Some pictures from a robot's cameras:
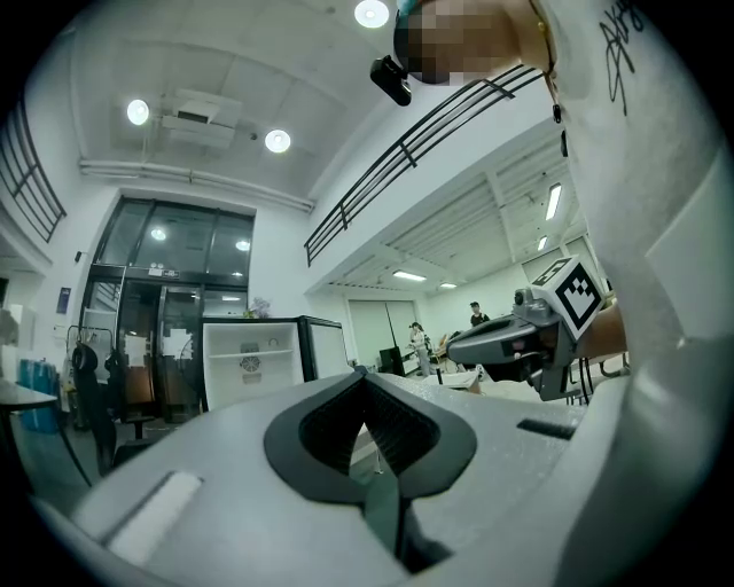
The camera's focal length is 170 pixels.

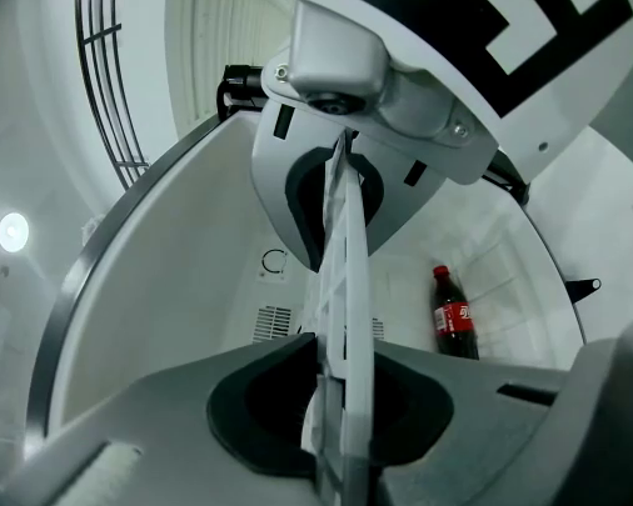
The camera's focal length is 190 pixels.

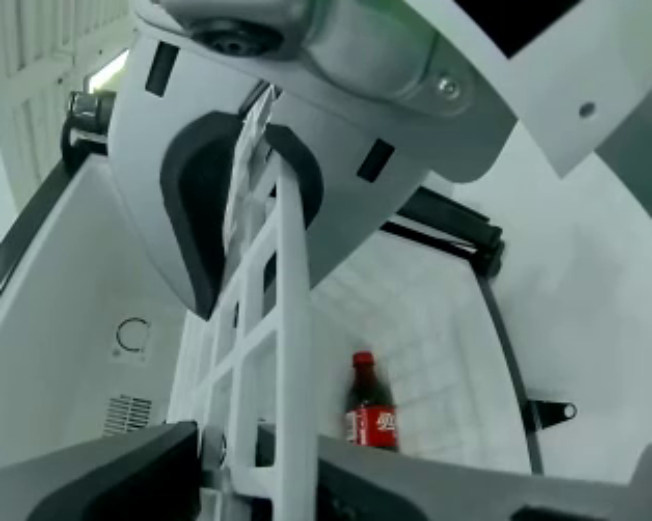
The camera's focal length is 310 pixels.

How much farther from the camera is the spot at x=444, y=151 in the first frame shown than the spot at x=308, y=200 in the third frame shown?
5.0 feet
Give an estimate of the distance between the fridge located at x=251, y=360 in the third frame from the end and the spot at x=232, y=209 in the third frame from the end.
approx. 14.4 feet
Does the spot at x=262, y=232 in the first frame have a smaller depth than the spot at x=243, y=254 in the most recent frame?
no
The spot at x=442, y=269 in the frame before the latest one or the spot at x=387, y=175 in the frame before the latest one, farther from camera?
the spot at x=442, y=269 in the frame before the latest one
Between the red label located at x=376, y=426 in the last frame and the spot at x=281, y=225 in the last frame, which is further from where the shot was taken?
the red label located at x=376, y=426 in the last frame
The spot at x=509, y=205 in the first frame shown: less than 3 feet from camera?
no
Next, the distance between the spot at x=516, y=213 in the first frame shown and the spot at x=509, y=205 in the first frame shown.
approx. 1.3 feet
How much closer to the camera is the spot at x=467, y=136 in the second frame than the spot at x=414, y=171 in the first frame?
6.2 feet
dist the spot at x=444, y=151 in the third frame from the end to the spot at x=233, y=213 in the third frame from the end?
approx. 15.0 feet
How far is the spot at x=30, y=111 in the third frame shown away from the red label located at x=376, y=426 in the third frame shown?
approx. 9.3 feet
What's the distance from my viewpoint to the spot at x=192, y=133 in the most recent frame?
approx. 0.3 feet
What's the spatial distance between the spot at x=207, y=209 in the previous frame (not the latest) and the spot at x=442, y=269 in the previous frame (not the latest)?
approx. 1.2 feet
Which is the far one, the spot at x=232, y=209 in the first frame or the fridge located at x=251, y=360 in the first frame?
the spot at x=232, y=209 in the first frame
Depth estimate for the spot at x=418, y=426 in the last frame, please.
approx. 1.1 feet
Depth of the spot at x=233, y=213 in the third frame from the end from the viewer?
approx. 11.2 feet
